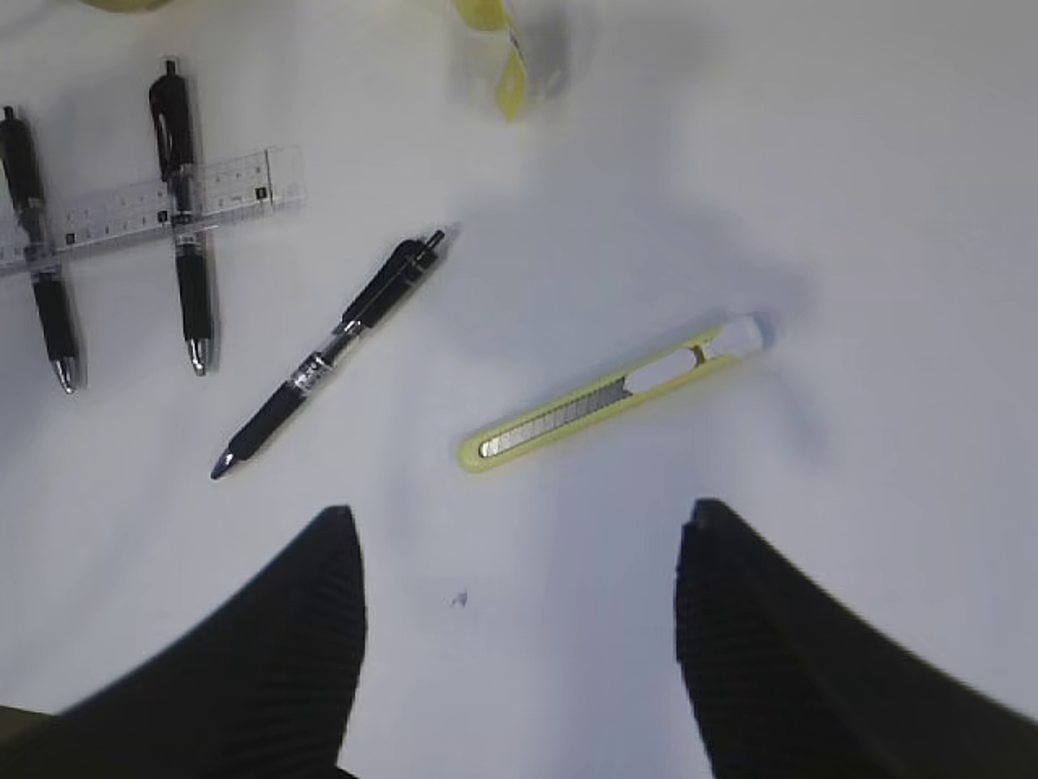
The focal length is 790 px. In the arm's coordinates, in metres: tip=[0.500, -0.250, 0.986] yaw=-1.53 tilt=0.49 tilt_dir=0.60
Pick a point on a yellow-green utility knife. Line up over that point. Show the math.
Yellow-green utility knife: at (711, 349)
Where the gripper would land: (642, 415)
Error right in the image ≈ 0.026 m
Error up in the image ≈ 0.026 m
Image right, in the arm's axes = (cos(yaw), sin(yaw)) = (cos(-1.53), sin(-1.53)) = (0.041, -0.999)
Image up, in the arm's axes = (-sin(yaw), cos(yaw)) = (0.999, 0.041)
Move = error right × image right + error up × image up = 0.026 × (0.041, -0.999) + 0.026 × (0.999, 0.041) = (0.027, -0.025) m
New position = tip + move = (0.500, -0.250) + (0.027, -0.025) = (0.527, -0.275) m
Distance to move = √(0.027² + (-0.025)²) = 0.037 m
Lined up to begin with (within 0.02 m)? 0.037 ≥ 0.02, so no
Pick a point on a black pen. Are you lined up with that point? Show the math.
Black pen: at (167, 96)
Where the gripper would land: (642, 415)
Error right in the image ≈ -0.216 m
Error up in the image ≈ 0.143 m
Image right, in the arm's axes = (cos(yaw), sin(yaw)) = (cos(-1.53), sin(-1.53)) = (0.041, -0.999)
Image up, in the arm's axes = (-sin(yaw), cos(yaw)) = (0.999, 0.041)
Move = error right × image right + error up × image up = -0.216 × (0.041, -0.999) + 0.143 × (0.999, 0.041) = (0.134, 0.222) m
New position = tip + move = (0.500, -0.250) + (0.134, 0.222) = (0.634, -0.028) m
Distance to move = √(0.134² + 0.222²) = 0.259 m
Lined up (within 0.02 m)? 0.259 ≥ 0.02, so no
